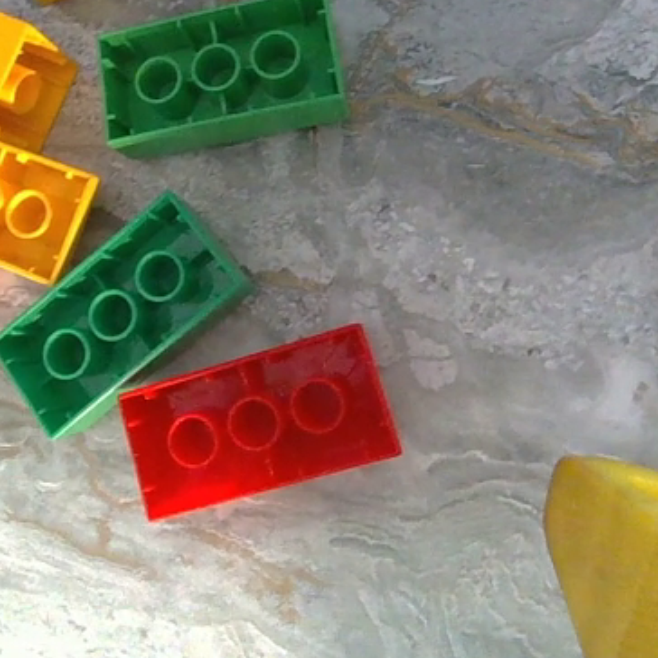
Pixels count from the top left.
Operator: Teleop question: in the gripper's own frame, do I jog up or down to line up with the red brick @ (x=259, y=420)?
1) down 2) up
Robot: 1)
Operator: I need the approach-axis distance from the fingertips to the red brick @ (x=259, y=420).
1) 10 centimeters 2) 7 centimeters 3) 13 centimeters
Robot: 2)
